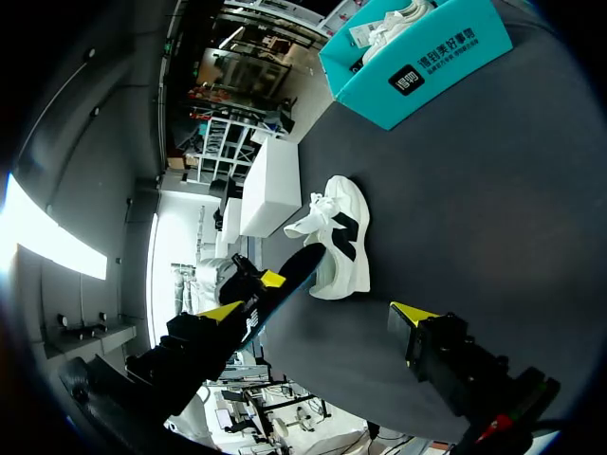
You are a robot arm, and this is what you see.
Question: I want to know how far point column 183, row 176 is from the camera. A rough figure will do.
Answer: 167in

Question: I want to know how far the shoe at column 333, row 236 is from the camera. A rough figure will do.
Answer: 16in

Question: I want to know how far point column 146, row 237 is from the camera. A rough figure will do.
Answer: 136in

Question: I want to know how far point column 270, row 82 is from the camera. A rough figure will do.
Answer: 161in

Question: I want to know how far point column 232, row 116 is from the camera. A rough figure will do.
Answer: 109in

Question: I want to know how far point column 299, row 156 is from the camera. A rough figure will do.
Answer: 30in

